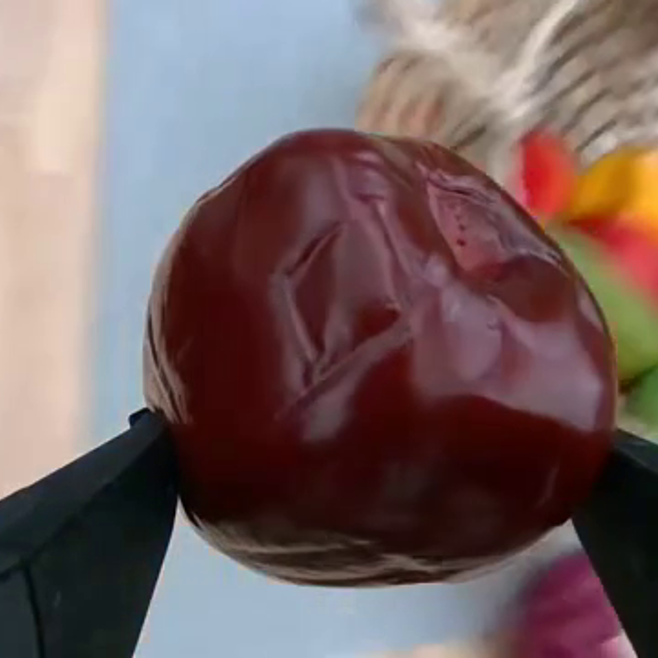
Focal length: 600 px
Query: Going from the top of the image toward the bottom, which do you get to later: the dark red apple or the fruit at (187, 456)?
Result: The fruit.
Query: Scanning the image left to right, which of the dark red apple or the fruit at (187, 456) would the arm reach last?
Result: The dark red apple.
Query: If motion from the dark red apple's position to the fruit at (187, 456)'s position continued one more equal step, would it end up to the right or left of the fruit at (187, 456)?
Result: Left.
